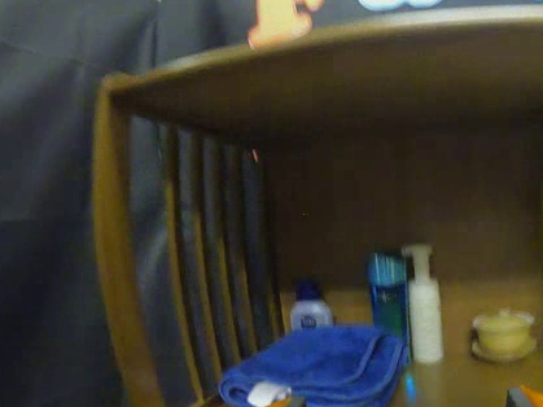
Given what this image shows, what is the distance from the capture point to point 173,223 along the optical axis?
0.465 meters

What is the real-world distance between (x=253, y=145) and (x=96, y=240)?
336mm

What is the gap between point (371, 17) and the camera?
984 millimetres

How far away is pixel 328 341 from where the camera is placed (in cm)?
46.2

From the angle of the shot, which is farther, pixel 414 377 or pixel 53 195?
pixel 53 195

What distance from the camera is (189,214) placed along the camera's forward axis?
516mm

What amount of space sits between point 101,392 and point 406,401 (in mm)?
711

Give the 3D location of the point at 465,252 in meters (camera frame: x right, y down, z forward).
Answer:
(0.276, 0.080, 0.559)

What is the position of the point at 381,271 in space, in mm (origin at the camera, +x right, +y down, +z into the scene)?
(141, 102, 534)

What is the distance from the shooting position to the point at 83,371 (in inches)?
31.24

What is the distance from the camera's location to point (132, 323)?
375 millimetres

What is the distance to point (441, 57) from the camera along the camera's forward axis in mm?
322

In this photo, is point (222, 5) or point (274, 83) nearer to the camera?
point (274, 83)

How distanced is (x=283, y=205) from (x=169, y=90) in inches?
13.44

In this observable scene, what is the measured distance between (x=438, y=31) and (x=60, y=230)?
2.769 ft

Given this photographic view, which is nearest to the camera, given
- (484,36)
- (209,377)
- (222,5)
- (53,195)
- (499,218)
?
(484,36)

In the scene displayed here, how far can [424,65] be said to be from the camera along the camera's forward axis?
34.4 centimetres

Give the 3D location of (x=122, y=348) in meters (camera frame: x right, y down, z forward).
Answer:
(-0.148, 0.145, 0.359)

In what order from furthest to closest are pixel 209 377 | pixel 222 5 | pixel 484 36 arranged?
pixel 222 5
pixel 209 377
pixel 484 36

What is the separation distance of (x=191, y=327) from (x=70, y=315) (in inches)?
20.23

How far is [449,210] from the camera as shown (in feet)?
1.885

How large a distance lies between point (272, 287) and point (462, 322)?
296 mm

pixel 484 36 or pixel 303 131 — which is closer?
pixel 484 36
